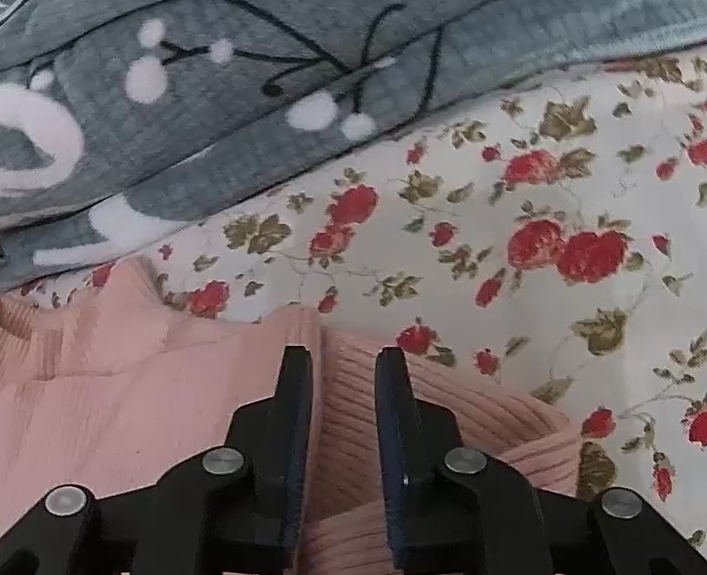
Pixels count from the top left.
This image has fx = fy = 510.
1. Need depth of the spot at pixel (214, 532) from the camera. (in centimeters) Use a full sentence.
In this image, the depth of the spot at pixel (214, 532) is roughly 6.9 cm.
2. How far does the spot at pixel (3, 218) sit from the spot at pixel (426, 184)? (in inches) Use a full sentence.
The distance from the spot at pixel (426, 184) to the spot at pixel (3, 218) is 9.5 in.
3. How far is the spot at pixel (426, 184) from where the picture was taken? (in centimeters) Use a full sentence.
The camera sees the spot at pixel (426, 184) at a depth of 19.5 cm.
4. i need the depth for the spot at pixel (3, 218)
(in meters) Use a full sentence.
The spot at pixel (3, 218) lies at roughly 0.249 m from the camera.
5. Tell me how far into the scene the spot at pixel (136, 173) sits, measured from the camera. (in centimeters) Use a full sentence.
The z-distance from the camera to the spot at pixel (136, 173) is 23.9 cm.
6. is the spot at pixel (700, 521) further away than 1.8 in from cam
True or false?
true
